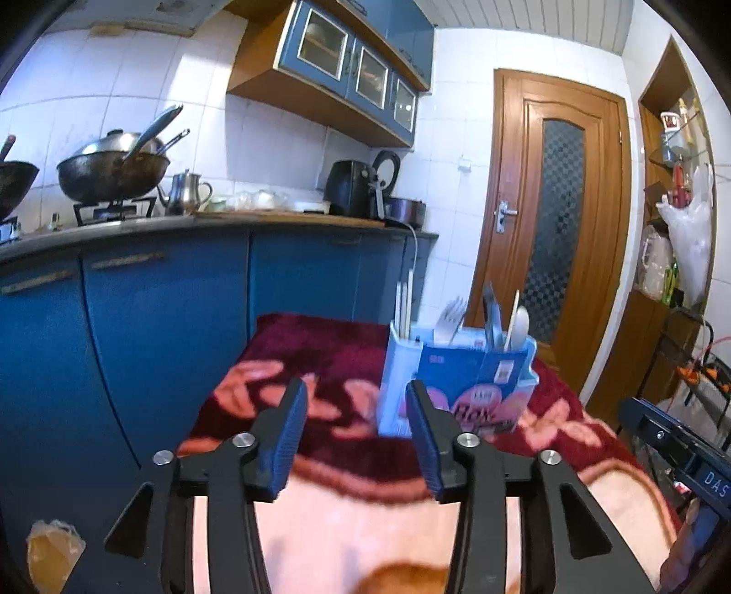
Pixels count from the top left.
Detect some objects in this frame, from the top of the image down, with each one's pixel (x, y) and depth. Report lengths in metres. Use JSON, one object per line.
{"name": "blue wall cabinet", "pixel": [368, 89], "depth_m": 1.004}
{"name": "black air fryer", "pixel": [349, 185], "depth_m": 1.166}
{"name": "metal kettle", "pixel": [184, 197], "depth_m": 0.743}
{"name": "wooden door", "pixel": [555, 223], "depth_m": 1.185}
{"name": "blue wall cabinet", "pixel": [380, 270], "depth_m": 1.156}
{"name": "blue wall cabinet", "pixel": [314, 274], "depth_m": 0.814}
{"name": "blue wall cabinet", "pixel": [167, 318], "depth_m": 0.465}
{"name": "fork", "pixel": [449, 321], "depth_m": 0.312}
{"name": "white spoon", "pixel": [521, 325], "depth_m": 0.319}

